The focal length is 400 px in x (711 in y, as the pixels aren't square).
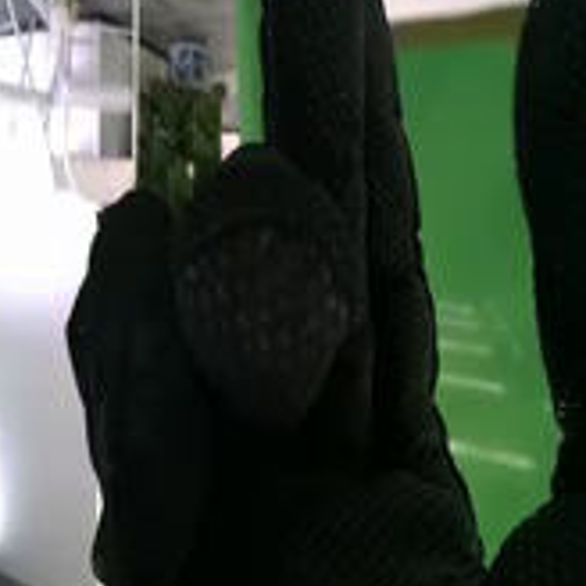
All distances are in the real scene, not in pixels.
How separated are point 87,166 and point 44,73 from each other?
1.342 feet

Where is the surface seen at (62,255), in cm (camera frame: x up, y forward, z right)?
(13.2, 246.4, -143.6)

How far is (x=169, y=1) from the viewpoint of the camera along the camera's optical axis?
2205 millimetres

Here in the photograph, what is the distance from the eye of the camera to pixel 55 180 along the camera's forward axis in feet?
8.040

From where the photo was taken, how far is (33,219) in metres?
2.500

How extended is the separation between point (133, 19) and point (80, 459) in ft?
5.048

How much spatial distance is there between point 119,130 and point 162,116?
29.7cm

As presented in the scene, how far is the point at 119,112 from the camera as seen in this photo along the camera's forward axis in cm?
235.1

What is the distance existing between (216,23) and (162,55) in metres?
0.499

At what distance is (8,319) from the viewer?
2577mm

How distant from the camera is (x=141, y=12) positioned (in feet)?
7.556

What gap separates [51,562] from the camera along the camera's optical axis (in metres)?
2.590

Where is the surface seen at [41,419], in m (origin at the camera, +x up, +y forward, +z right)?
(-0.458, 2.554, -1.616)

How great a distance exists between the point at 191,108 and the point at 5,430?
172.0 centimetres

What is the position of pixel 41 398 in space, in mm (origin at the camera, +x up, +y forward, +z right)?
(-380, 2546, -1613)

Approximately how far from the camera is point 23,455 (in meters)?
2.602

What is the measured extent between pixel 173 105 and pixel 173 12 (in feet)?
1.232

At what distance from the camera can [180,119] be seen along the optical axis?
258.3 cm
